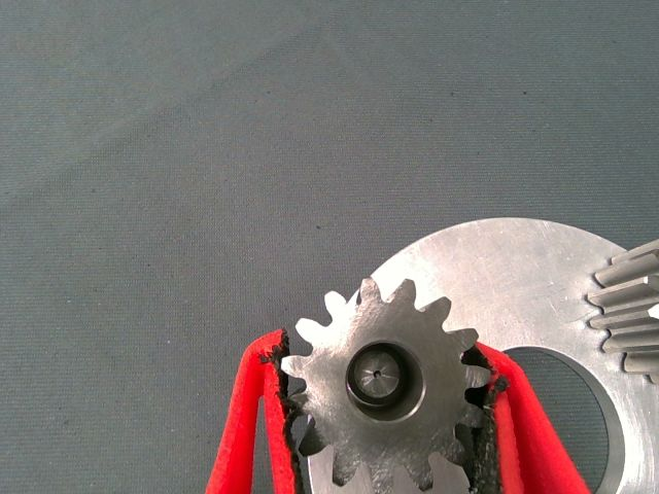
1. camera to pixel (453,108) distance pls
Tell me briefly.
Estimated at 150 millimetres.
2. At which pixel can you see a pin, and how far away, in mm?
(375,376), 81 millimetres
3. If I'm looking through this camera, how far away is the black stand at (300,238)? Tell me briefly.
I can't tell, because I don't see any black stand.
